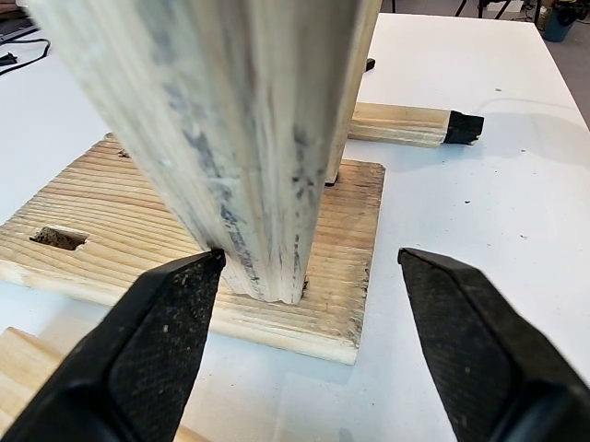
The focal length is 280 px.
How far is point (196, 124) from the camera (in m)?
0.058
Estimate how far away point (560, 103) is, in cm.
31.1
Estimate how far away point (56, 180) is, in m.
0.196
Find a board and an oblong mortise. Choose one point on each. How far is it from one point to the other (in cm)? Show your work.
Board: pixel (101, 203), depth ~ 17.7 cm
Oblong mortise: pixel (64, 238), depth ~ 16.7 cm
Difference in the image plane ~ 2.7 cm
Depth difference = 17.7 - 16.7 = 1.0 cm
Total distance = sqrt(difference in the image plane**2 + depth difference**2) = sqrt(2.7**2 + 1.0**2) = 2.9 cm
